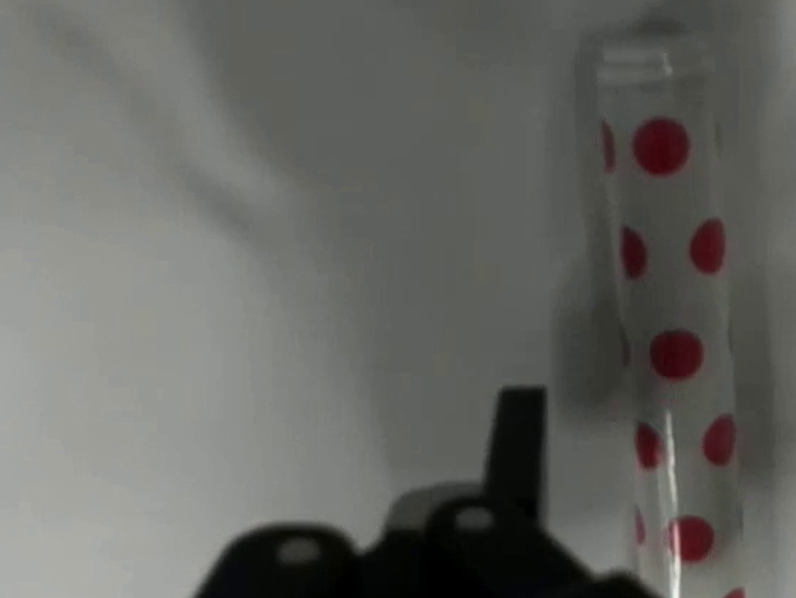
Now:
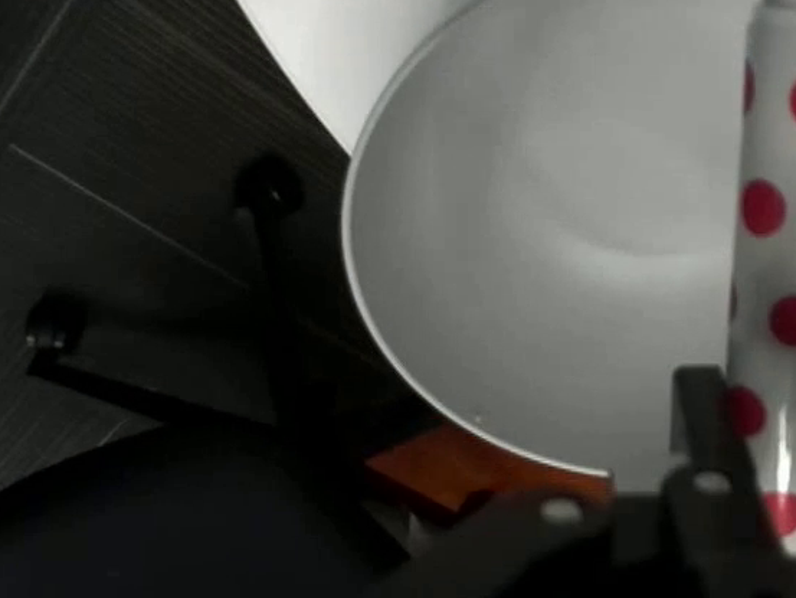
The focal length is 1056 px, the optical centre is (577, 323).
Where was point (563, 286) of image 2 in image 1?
out of view
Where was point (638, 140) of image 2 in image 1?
out of view
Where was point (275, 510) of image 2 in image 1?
out of view
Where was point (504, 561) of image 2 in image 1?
on the gripper
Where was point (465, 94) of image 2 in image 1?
out of view
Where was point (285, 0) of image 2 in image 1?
out of view
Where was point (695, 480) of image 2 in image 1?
on the gripper
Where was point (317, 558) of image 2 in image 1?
out of view
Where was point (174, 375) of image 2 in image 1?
out of view
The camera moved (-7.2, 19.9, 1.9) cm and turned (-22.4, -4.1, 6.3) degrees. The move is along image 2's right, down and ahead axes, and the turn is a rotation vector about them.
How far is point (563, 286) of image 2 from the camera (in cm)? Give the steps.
Match in image 1: out of view, so can't triangulate
Depth ≈ 33.8 cm
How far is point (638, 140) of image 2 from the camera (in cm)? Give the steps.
Match in image 1: out of view, so can't triangulate
Depth ≈ 32.8 cm
